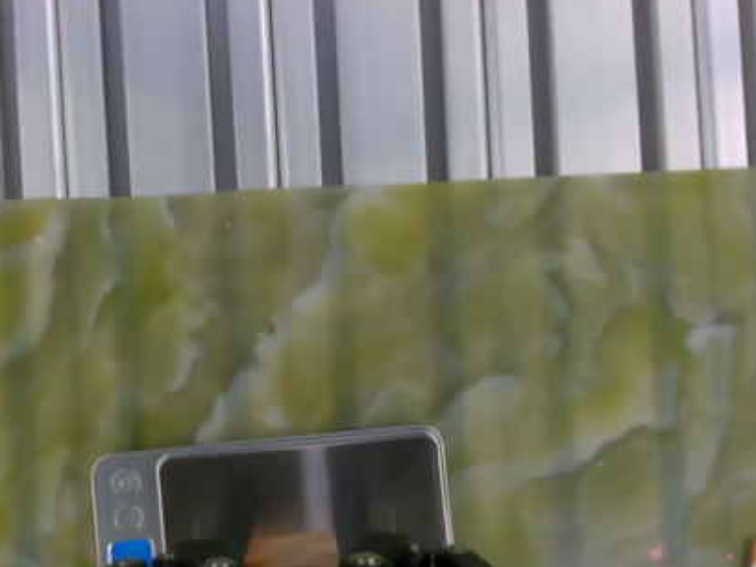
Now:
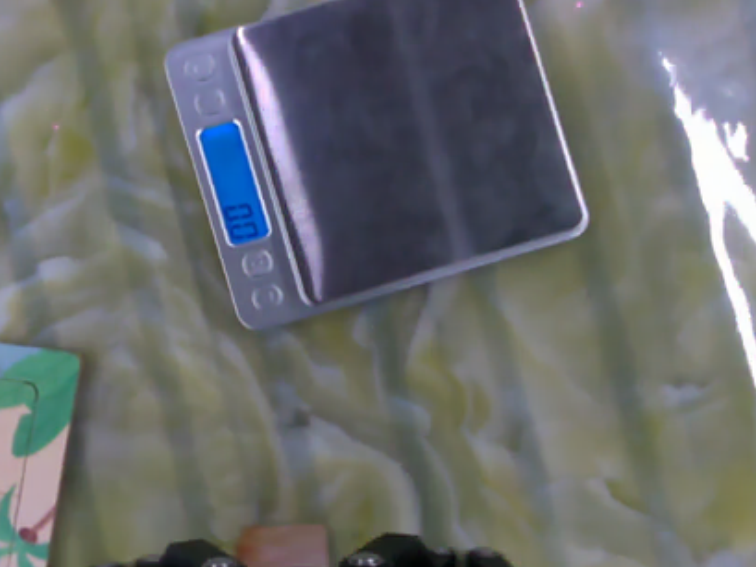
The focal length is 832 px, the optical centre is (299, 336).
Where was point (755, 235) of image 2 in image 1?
out of view
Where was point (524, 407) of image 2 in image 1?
out of view
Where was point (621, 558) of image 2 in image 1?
out of view
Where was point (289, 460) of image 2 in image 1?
out of view
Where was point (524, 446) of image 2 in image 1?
out of view
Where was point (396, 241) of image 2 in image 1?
out of view
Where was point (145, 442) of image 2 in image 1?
out of view
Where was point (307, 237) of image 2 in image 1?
out of view
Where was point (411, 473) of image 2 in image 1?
out of view
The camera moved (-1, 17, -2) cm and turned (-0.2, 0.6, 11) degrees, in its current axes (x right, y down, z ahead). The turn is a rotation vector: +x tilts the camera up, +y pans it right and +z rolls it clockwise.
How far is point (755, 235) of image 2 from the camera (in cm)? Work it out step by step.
Match in image 1: out of view, so can't triangulate
Depth by eye ≈ 34.2 cm
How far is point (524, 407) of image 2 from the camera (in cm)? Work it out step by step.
Match in image 1: out of view, so can't triangulate
Depth by eye ≈ 34.3 cm
